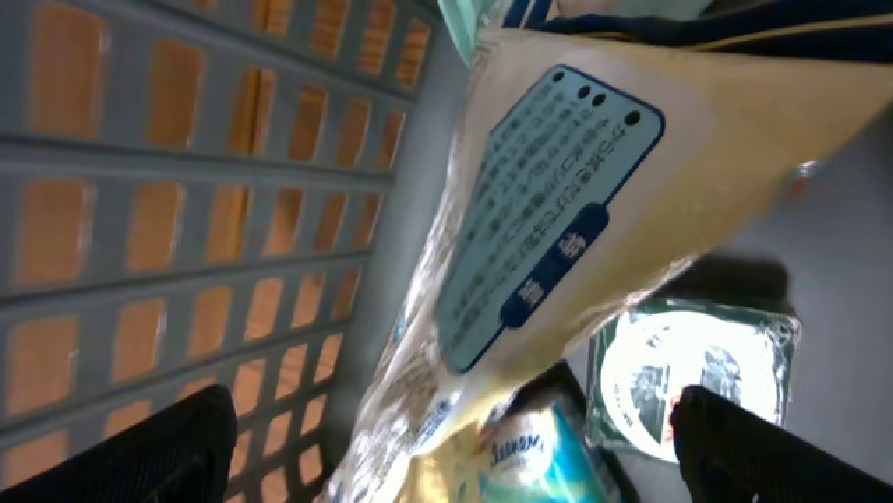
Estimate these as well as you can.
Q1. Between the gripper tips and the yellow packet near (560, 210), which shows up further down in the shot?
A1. the gripper tips

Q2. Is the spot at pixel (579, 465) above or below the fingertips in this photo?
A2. below

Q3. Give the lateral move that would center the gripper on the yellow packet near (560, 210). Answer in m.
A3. right 0.021m

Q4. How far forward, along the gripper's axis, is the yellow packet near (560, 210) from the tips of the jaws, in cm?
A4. 0.5cm

